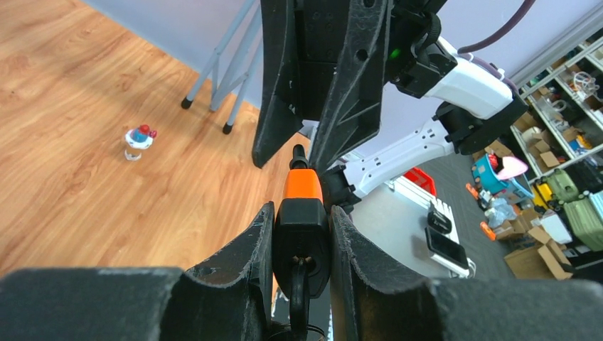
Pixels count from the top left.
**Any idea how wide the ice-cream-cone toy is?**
Maybe 3.8 cm.

